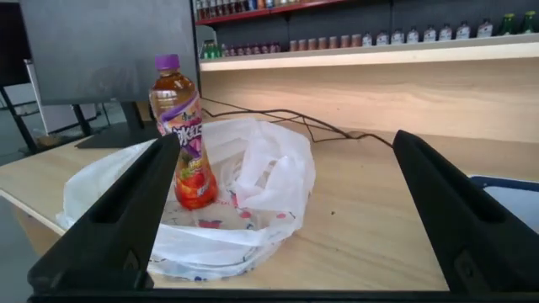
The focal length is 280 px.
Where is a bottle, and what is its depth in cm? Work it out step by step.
Location: (177, 108)
Edge pixels: (165, 54), (196, 208)
Span in the image = √((196 − 165)² + (208 − 54)²) = 157 px
Real span ≈ 22.6 cm
Distance from the camera = focal length × real span ÷ span in the image = 280 × 22.6 ÷ 157 = 40.3 cm
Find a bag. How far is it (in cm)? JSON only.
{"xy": [217, 239], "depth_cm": 29.5}
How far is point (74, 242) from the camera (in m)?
0.066
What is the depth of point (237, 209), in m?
0.414
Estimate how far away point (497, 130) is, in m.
0.514
